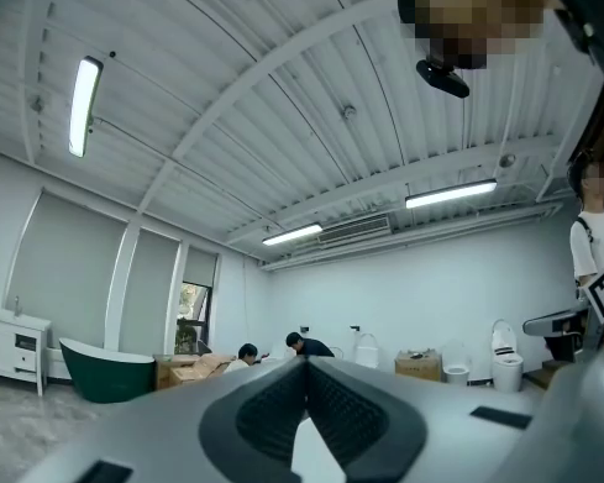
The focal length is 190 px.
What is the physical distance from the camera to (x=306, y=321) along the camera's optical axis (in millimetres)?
3864

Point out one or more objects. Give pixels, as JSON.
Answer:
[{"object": "green tub", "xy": [103, 373]}]

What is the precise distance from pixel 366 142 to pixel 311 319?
3.42 m

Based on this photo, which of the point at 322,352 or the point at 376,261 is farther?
the point at 376,261

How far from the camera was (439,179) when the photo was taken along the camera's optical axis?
218.2 centimetres

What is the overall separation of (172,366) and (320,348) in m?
2.08

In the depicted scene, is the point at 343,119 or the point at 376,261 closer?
the point at 343,119

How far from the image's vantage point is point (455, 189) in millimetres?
1815

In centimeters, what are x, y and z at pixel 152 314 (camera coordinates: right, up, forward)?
(-251.7, -116.1, 248.3)

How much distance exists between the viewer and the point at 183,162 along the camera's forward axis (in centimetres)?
198.9

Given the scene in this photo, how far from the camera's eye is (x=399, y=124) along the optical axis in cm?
157.9

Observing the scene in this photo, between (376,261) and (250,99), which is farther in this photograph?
(376,261)

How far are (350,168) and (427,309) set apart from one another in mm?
2573

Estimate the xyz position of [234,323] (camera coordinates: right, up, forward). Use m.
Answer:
(-1.465, -1.725, 3.619)

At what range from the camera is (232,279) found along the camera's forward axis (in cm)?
392.4

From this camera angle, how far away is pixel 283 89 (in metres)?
1.36

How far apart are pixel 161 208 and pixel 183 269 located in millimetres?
1170

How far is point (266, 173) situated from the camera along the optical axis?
7.487ft
